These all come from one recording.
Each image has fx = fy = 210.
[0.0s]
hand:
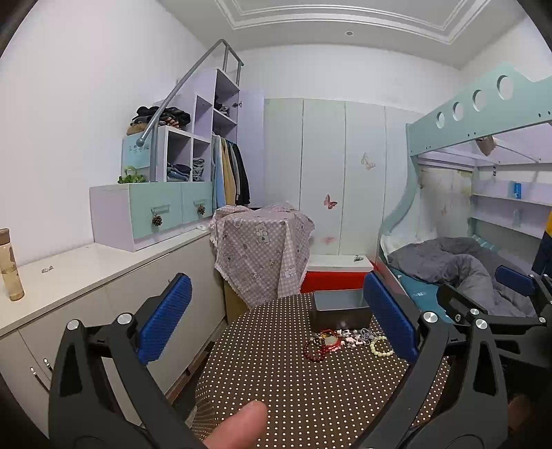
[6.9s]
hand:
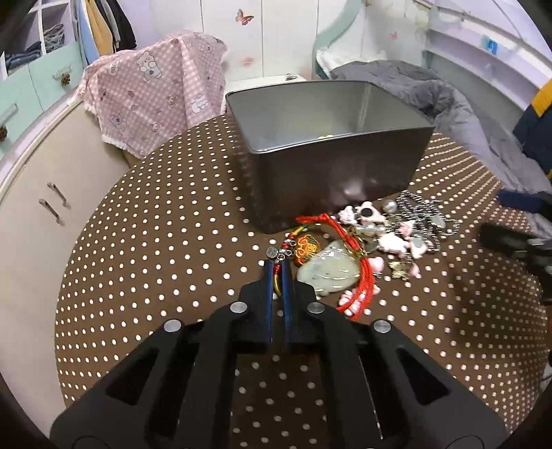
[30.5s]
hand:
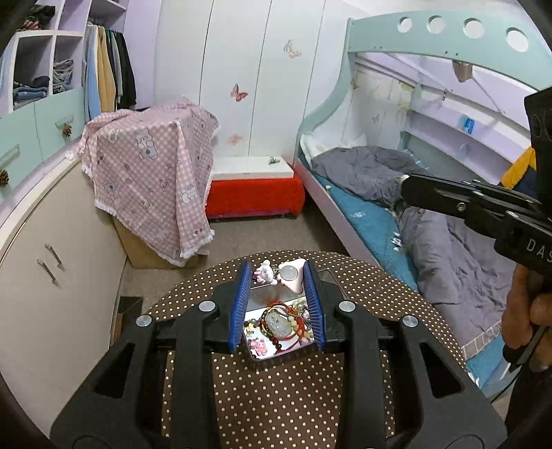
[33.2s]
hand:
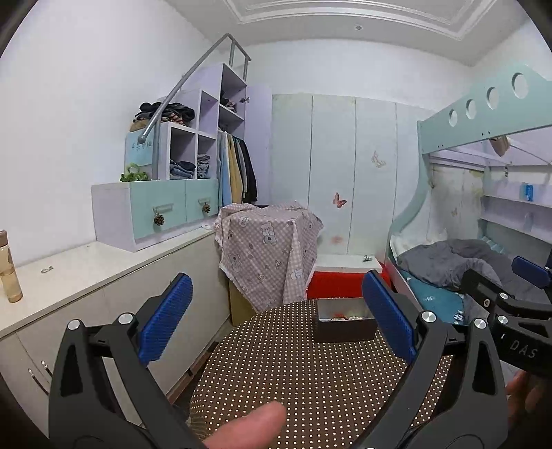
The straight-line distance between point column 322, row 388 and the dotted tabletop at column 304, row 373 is five centimetres.
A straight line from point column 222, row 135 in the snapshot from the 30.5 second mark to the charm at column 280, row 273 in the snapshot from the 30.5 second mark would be one hundred fifty-two centimetres long.
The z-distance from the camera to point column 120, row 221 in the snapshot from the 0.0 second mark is seventy-five centimetres.
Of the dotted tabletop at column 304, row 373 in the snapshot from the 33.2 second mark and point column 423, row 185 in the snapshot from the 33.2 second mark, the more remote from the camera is point column 423, row 185 in the snapshot from the 33.2 second mark.
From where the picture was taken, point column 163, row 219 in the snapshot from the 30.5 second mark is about eighty-seven centimetres away.
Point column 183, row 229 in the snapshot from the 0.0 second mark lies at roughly one hundred ten centimetres from the camera.
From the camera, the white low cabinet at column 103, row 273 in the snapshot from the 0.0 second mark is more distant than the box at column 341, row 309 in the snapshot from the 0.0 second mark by nine centimetres.
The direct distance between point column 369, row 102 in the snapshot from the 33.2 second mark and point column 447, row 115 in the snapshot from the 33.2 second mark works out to seventy-seven centimetres.
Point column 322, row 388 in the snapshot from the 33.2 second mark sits twenty-eight centimetres from the camera.
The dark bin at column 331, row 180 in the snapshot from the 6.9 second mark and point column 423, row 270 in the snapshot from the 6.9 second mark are nine centimetres apart.
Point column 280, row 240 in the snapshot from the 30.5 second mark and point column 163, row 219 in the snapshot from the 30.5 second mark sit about eighty-one centimetres from each other.
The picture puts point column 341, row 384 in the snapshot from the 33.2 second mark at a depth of twenty-eight centimetres.
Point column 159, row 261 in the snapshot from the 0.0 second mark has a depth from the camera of seventy-eight centimetres.
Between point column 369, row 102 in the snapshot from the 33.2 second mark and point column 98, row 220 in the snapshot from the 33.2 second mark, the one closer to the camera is point column 98, row 220 in the snapshot from the 33.2 second mark.
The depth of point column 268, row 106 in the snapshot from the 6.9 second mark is seventeen centimetres.
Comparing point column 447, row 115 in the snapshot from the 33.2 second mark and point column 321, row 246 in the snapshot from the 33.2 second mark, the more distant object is point column 321, row 246 in the snapshot from the 33.2 second mark.
